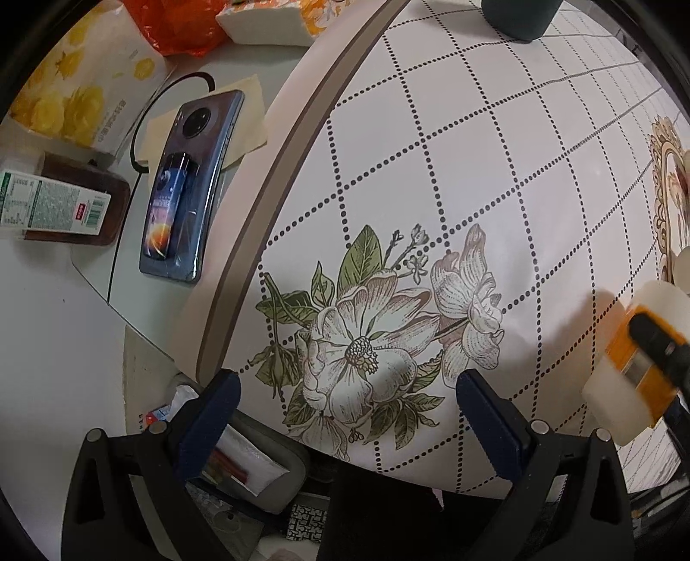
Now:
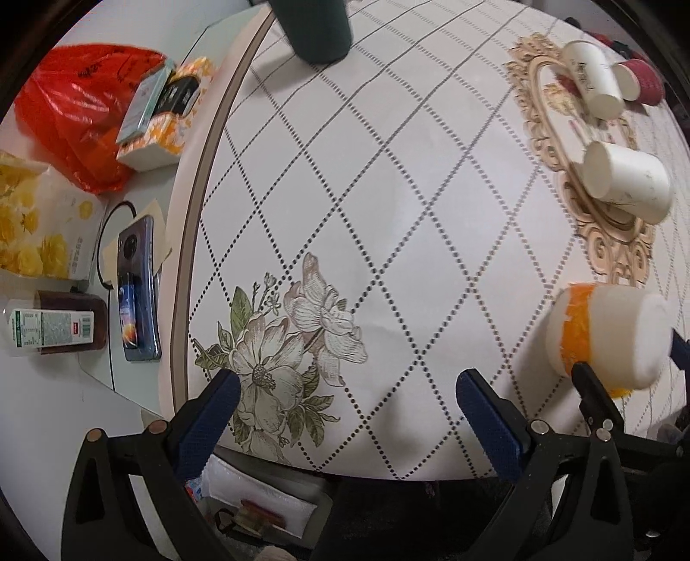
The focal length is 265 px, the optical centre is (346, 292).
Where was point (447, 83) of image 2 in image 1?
[613, 127]
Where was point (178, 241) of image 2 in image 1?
[282, 133]
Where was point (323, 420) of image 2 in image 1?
[420, 422]
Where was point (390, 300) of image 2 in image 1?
[539, 313]
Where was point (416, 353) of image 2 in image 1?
[537, 373]
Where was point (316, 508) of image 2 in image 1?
[287, 472]
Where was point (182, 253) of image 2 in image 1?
[284, 151]
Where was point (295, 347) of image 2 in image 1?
[424, 330]
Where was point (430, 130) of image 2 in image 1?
[599, 162]
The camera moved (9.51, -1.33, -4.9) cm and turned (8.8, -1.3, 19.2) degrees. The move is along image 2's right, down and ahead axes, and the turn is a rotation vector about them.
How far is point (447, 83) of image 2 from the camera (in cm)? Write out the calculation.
Match in image 1: (613, 127)
Lens distortion: too large to triangulate
Depth by eye ≈ 17.9 cm
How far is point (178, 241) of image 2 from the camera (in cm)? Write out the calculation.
Match in image 1: (282, 133)
Lens distortion: too large to triangulate
Depth by eye ≈ 21.8 cm
